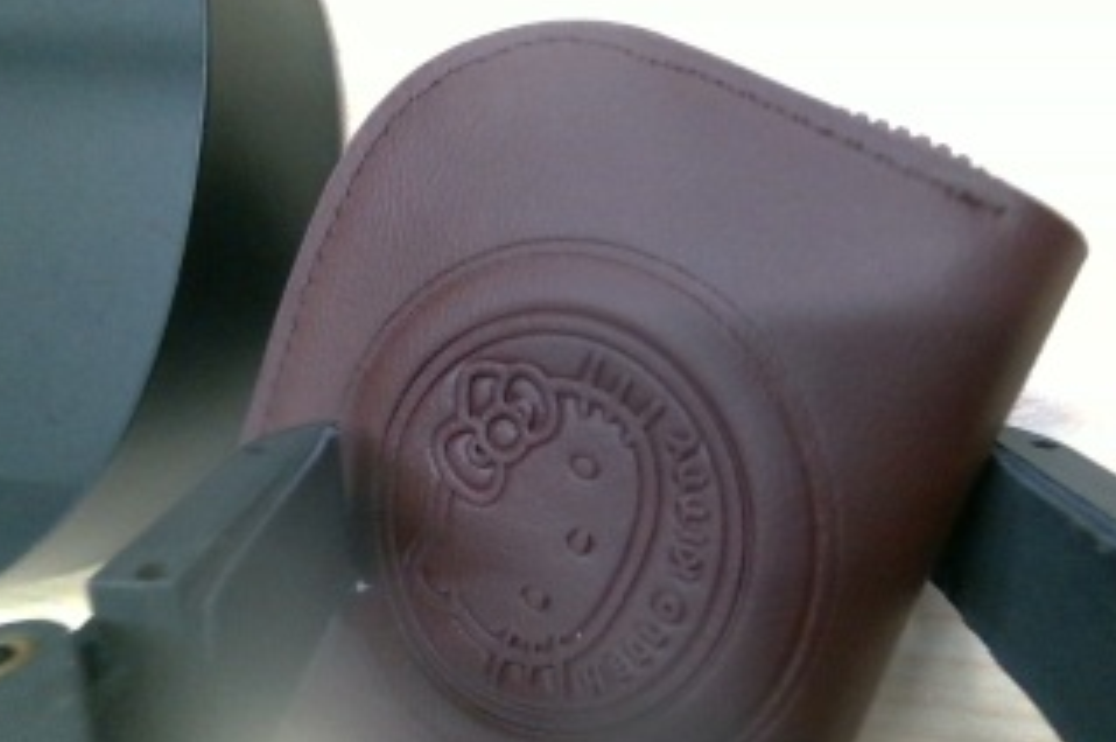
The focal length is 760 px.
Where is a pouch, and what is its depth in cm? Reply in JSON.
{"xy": [603, 344], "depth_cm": 8.6}
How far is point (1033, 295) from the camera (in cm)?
7.8
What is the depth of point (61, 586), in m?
0.140
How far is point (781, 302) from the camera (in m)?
0.080
